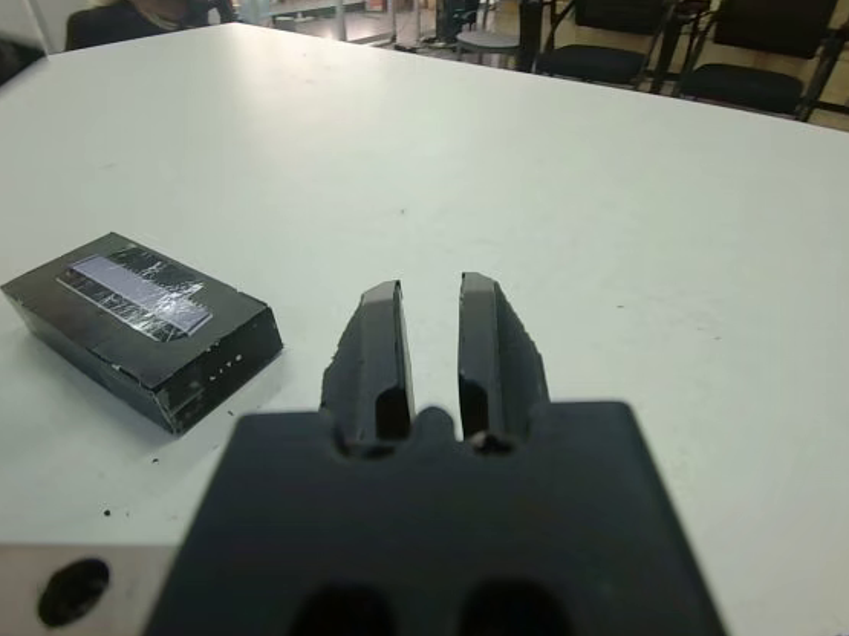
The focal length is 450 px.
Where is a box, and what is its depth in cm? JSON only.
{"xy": [172, 338], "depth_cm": 17.7}
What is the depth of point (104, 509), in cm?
14.8
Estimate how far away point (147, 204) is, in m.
0.307
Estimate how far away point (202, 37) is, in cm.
72.5
